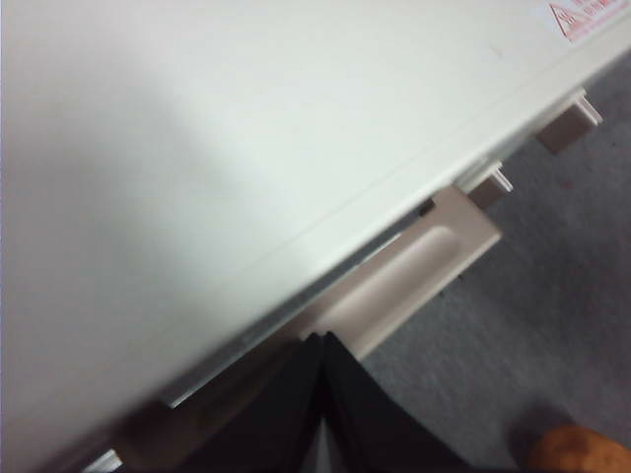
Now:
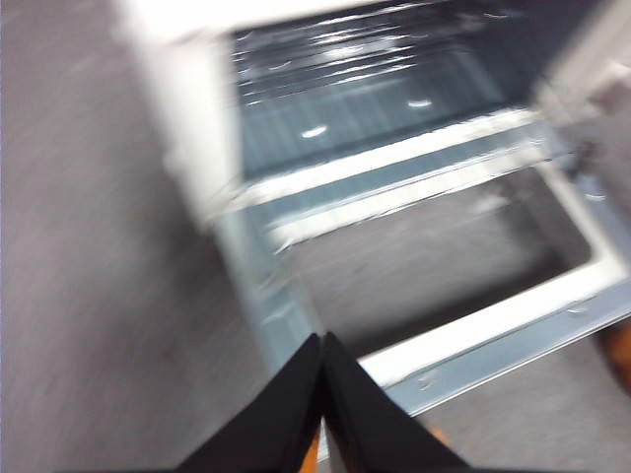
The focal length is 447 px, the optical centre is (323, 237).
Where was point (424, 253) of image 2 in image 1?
hidden
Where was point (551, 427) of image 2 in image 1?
out of view
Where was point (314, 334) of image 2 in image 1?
on the gripper
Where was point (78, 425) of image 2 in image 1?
out of view
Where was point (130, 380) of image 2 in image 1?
out of view
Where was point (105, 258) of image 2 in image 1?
out of view
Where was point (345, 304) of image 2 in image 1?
out of view
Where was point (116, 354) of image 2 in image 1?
out of view
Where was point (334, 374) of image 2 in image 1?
on the gripper
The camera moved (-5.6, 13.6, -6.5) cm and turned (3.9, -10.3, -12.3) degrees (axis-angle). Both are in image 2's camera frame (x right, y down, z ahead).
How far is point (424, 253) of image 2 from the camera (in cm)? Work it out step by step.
Same point in image 1: hidden, so can't triangulate
Depth ≈ 36.1 cm
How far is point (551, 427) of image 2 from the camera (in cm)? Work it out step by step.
Same point in image 1: out of view, so can't triangulate
Depth ≈ 32.1 cm
